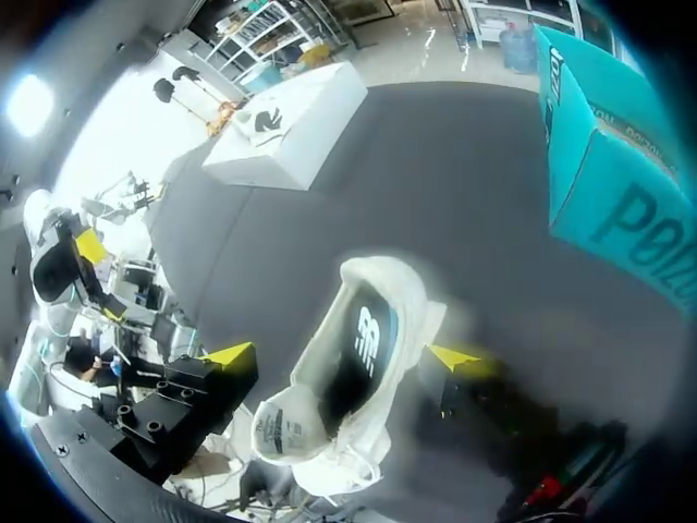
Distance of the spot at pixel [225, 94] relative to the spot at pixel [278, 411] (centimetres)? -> around 522 centimetres
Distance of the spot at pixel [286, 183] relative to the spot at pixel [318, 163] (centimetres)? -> around 7 centimetres
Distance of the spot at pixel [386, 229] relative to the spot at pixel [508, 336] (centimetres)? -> around 20 centimetres
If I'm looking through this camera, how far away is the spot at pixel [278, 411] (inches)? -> around 5 inches
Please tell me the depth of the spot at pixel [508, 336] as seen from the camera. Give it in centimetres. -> around 18 centimetres
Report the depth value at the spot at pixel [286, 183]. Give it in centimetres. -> around 39 centimetres
